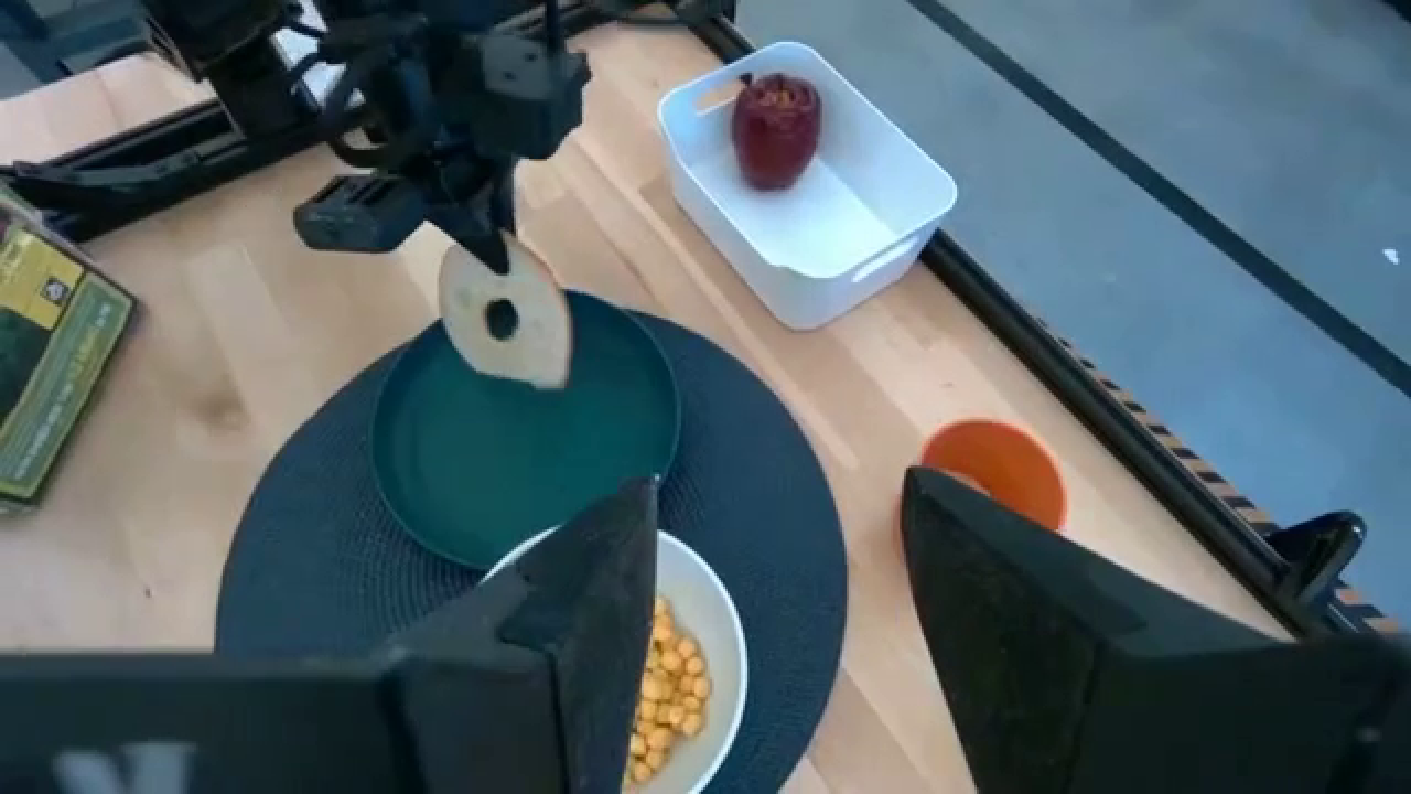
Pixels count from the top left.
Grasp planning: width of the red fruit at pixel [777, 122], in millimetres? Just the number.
64

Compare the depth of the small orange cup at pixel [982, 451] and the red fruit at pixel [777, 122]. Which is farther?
red fruit

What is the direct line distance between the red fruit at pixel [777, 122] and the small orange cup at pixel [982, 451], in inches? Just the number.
10.9

